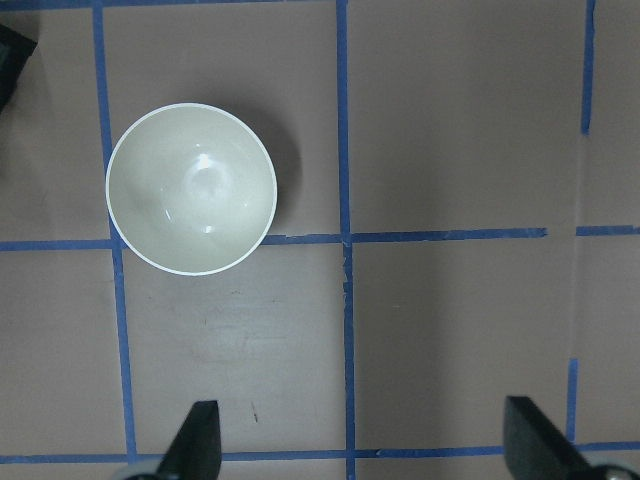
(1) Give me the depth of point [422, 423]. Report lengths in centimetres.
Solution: Maybe 50.5 centimetres.
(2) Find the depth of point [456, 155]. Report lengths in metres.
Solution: About 0.470 metres from the camera.
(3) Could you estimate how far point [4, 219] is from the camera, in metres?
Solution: Depth: 0.480 metres.
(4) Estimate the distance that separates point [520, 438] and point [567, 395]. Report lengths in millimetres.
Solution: Straight line: 436 millimetres.
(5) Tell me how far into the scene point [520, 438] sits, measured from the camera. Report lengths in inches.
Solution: Roughly 5.2 inches.
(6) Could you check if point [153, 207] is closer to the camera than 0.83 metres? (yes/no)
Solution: yes
